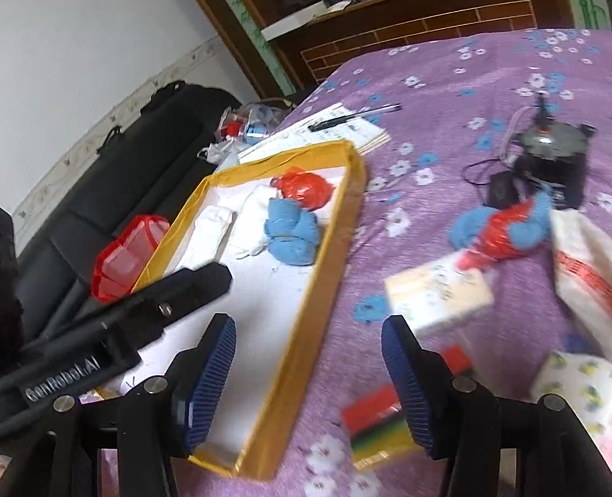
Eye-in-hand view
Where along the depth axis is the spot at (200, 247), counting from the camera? 0.376m
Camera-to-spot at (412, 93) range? 0.432m
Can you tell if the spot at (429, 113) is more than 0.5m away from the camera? no
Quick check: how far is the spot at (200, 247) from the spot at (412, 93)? 0.368m
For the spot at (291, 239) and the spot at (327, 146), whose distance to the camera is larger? the spot at (327, 146)
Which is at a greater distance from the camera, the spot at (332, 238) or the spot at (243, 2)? the spot at (243, 2)
